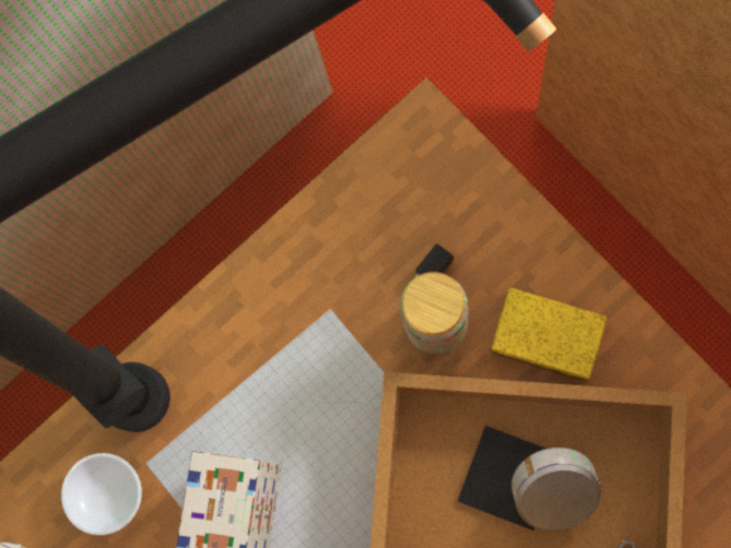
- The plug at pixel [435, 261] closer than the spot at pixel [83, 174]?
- Yes
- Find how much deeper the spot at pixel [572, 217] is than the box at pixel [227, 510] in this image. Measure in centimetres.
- By about 88 cm.
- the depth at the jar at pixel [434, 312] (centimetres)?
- The jar at pixel [434, 312] sits about 132 cm away.
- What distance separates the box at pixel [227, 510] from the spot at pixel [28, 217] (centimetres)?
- About 61 cm.
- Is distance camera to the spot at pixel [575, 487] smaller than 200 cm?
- Yes
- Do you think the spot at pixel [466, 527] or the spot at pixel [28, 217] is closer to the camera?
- The spot at pixel [466, 527].
